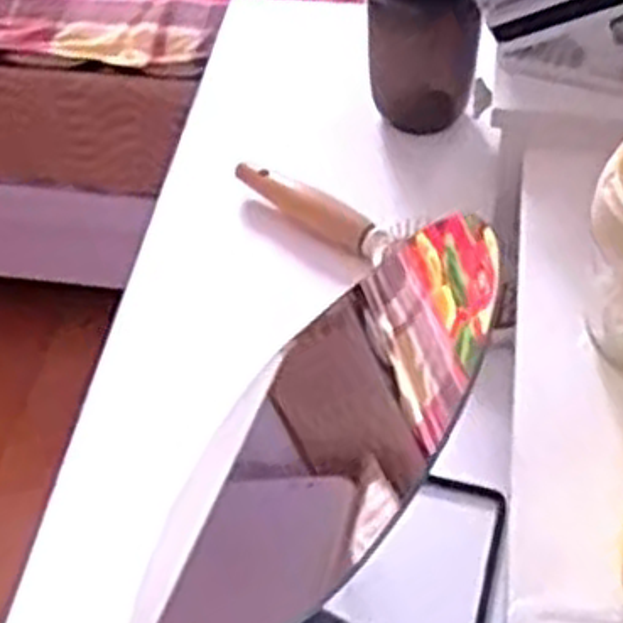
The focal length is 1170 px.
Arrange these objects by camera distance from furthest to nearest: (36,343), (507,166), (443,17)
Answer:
(36,343)
(443,17)
(507,166)

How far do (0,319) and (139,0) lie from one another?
49.4cm

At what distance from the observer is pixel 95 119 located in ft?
4.254

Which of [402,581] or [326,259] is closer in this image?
[402,581]

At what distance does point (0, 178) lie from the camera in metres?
1.401

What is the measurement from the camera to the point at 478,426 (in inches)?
23.53

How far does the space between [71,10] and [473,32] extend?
2.075 ft

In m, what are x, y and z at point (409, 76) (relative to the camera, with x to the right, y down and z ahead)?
(0.068, -0.163, 0.802)

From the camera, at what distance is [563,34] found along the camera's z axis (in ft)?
2.169

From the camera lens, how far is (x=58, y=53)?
1.220m

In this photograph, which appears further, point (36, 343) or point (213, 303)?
point (36, 343)

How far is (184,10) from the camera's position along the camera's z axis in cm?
123.4

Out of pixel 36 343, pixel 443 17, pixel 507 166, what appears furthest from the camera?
pixel 36 343

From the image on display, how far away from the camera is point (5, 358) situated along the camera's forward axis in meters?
1.511

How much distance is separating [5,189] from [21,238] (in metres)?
0.079

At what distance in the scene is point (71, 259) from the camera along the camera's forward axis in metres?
1.484

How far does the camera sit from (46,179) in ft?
4.571

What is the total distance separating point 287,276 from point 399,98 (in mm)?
160

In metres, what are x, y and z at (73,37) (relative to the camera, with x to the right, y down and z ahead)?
(-0.250, -0.286, 1.216)

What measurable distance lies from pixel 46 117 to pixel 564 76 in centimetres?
77.1

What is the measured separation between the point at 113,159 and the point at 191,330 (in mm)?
660

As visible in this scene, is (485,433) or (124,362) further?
(124,362)

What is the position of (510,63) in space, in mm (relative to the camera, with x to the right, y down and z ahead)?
(118, -147, 683)
